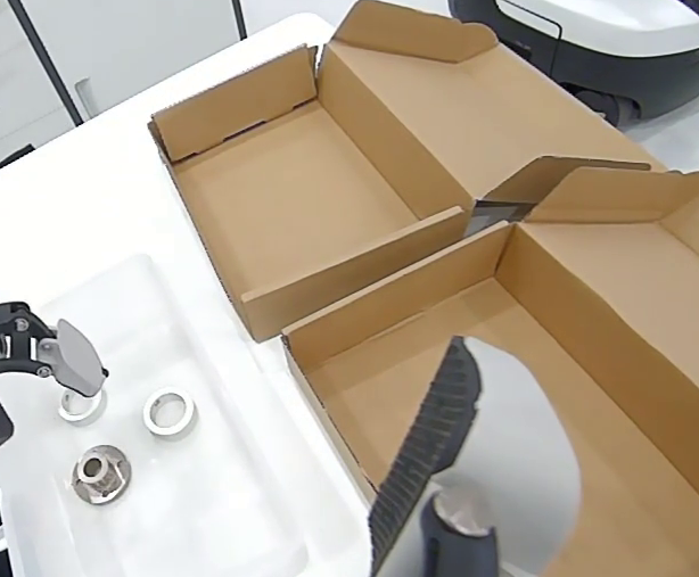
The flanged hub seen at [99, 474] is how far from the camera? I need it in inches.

about 16.7 in

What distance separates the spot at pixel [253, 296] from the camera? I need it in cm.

about 47.8 cm

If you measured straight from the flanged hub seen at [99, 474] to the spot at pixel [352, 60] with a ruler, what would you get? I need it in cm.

about 53.5 cm

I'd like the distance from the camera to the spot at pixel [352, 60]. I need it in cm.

about 68.1 cm

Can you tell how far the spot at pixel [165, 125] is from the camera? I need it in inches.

about 26.0 in

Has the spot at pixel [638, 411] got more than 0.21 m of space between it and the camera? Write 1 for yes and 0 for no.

1

